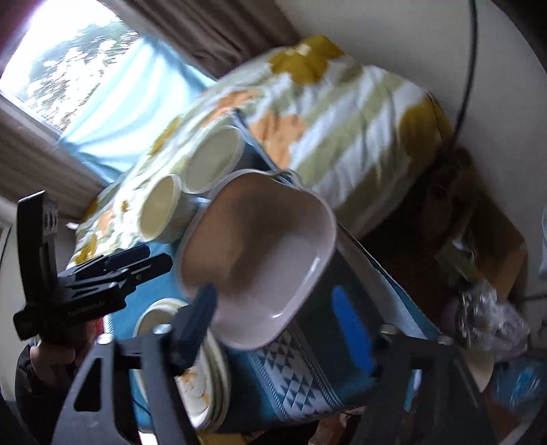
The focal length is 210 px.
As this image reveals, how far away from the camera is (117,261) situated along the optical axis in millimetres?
183

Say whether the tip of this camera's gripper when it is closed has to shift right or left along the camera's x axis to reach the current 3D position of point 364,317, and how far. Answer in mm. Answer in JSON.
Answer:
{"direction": "right", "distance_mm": 80}

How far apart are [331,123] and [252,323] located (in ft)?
1.643

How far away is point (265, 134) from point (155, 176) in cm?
59.7

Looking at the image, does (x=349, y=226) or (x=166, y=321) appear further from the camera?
(x=349, y=226)

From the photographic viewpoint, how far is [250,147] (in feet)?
0.782

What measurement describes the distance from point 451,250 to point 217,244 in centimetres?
80.9

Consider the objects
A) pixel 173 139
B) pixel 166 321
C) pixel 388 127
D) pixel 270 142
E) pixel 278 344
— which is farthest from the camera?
pixel 173 139

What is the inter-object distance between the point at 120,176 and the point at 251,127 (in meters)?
1.149

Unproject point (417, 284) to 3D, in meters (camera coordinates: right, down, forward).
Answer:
(0.567, 0.205, 0.678)

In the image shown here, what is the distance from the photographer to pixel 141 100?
3.156 ft

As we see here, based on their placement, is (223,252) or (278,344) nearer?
(278,344)

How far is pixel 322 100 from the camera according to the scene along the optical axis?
1.729 feet

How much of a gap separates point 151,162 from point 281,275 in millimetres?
1008

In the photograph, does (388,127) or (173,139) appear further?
(173,139)

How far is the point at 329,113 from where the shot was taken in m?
0.495

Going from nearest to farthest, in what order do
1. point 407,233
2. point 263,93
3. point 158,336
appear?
1. point 158,336
2. point 263,93
3. point 407,233

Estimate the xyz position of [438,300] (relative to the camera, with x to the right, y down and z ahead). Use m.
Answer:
(0.654, 0.269, 0.619)

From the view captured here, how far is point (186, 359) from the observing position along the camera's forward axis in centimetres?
6.3

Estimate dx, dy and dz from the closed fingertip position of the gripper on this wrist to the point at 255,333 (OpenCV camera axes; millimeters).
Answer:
(-18, 55, 46)

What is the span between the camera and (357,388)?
143 millimetres

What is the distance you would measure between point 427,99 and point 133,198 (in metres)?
1.234

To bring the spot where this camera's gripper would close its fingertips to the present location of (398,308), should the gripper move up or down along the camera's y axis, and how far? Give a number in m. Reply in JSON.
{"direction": "down", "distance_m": 0.028}

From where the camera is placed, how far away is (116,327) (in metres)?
0.351

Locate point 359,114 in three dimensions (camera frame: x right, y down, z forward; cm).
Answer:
(22.0, -30.8, 44.9)

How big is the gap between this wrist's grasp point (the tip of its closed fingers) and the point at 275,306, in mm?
86

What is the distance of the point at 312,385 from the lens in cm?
16.3
